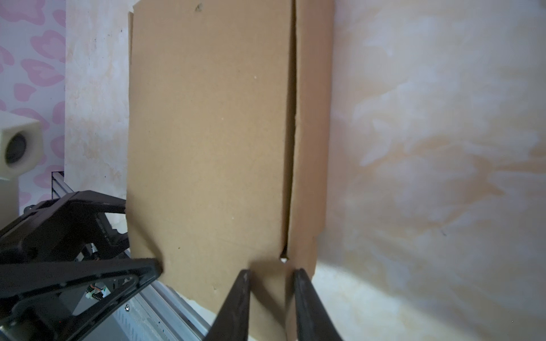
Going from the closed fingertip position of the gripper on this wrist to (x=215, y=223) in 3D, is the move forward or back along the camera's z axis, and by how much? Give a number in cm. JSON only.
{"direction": "forward", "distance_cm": 1.8}

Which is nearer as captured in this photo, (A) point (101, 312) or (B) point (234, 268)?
(B) point (234, 268)

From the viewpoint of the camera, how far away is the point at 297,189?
0.093 metres

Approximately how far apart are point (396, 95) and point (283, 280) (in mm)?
111

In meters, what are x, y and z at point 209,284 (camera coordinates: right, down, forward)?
(-0.037, 0.065, 0.116)

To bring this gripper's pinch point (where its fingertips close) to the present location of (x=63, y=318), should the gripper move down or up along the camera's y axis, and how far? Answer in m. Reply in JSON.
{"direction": "down", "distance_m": 0.039}

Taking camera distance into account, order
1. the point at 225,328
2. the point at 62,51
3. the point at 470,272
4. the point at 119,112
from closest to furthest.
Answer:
the point at 225,328 → the point at 470,272 → the point at 119,112 → the point at 62,51

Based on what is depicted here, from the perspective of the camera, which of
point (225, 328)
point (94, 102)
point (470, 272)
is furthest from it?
point (94, 102)

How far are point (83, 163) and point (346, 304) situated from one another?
504 millimetres

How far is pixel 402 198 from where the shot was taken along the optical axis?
108 mm

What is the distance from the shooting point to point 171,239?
5.26 inches

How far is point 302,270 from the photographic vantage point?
8.9cm

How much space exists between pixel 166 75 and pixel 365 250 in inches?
6.86

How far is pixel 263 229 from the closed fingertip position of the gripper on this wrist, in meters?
0.023

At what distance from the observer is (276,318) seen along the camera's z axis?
9.3cm

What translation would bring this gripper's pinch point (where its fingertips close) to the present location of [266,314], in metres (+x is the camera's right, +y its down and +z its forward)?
(-0.001, 0.017, 0.002)

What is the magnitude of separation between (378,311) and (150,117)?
0.659 feet

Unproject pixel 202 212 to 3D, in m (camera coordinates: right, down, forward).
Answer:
(-0.042, 0.024, 0.117)

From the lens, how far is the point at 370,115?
0.376 feet

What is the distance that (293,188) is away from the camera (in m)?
0.092

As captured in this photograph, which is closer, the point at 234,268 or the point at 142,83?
the point at 234,268

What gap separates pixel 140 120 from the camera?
0.153 m

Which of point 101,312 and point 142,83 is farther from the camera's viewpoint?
point 142,83

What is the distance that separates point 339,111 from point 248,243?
94 millimetres

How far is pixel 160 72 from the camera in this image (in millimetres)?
140

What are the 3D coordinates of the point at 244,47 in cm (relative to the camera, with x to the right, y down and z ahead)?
(-1.4, -6.2, 10.1)

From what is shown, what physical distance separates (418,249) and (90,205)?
9.87 inches
